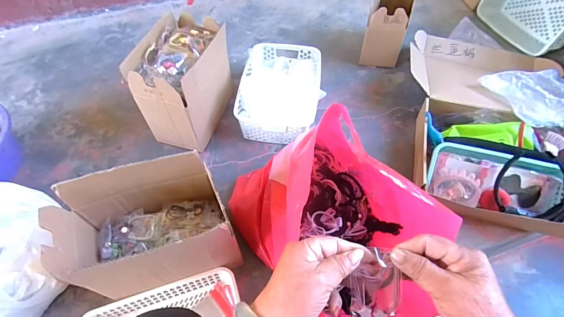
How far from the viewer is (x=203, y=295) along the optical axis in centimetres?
58.0

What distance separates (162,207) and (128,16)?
906 millimetres

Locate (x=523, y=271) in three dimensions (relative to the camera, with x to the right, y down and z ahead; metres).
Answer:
(0.616, 0.288, 0.789)

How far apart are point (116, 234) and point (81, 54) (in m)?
0.744

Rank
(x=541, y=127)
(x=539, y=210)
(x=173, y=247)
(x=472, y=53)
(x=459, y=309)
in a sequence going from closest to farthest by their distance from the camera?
(x=459, y=309) < (x=173, y=247) < (x=539, y=210) < (x=541, y=127) < (x=472, y=53)

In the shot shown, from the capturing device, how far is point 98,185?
0.493 m

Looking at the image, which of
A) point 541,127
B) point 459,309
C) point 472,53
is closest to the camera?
point 459,309

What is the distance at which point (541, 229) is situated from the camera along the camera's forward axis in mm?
626

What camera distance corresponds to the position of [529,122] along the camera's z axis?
705 mm

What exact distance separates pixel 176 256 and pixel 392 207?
37.6cm

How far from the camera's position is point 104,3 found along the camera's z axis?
1124 mm

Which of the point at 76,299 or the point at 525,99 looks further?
the point at 525,99

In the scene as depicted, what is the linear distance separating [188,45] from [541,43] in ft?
3.737

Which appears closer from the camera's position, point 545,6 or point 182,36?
point 182,36

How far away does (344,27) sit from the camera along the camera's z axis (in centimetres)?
109.3

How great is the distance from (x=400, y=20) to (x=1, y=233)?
1.006m

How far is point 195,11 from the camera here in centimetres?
120.9

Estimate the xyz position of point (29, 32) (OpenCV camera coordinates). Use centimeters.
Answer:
(-87.1, -43.5, 106.8)

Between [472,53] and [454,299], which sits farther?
[472,53]

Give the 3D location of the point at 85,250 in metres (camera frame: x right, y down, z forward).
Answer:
(-0.320, 0.150, 0.503)

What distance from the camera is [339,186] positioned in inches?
23.24

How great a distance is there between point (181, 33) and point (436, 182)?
2.170ft

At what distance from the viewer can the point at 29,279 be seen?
0.478 meters
